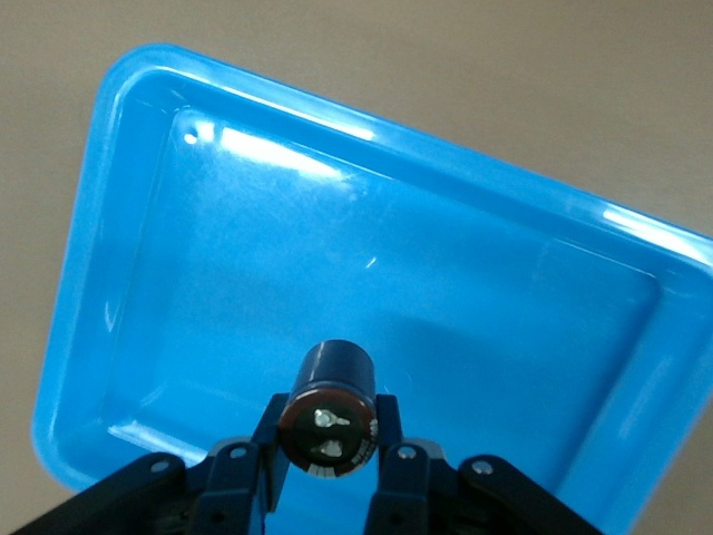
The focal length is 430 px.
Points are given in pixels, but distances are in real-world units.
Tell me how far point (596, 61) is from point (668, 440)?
193 millimetres

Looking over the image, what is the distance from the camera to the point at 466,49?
0.217 meters

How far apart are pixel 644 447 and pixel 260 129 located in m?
0.261

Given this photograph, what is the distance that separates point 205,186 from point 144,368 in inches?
4.79

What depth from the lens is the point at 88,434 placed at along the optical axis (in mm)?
272

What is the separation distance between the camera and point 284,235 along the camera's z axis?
24.4 cm

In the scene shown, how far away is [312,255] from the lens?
24.4 centimetres

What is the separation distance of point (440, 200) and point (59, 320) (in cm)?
22.0

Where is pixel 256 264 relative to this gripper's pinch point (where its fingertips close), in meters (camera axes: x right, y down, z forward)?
(-0.049, -0.067, 0.085)

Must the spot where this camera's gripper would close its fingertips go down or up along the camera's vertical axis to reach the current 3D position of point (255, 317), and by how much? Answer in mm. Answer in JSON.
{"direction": "up", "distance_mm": 36}

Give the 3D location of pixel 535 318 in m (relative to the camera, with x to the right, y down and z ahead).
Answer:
(0.097, 0.025, 0.238)

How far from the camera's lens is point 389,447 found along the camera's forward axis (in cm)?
12.4

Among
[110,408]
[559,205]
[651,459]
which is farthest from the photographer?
[110,408]

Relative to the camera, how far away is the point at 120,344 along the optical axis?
26.7 centimetres

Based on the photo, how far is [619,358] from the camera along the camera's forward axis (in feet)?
0.780

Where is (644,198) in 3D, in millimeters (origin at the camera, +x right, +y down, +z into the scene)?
(147, -38, 221)

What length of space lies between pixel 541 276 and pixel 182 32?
23.4cm

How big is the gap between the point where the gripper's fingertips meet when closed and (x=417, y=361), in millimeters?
97

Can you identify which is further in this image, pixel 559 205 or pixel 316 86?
pixel 316 86

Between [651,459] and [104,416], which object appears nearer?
[651,459]

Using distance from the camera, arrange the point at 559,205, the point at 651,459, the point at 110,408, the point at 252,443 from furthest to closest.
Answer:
the point at 110,408, the point at 651,459, the point at 559,205, the point at 252,443

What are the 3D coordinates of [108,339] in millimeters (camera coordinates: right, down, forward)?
(-153, 41, 262)

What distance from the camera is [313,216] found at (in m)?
0.240

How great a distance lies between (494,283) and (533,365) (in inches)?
2.08

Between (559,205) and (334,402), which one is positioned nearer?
(334,402)

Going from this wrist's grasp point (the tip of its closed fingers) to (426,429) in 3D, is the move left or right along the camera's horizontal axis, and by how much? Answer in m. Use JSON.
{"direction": "right", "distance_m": 0.050}

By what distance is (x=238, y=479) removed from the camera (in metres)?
0.103
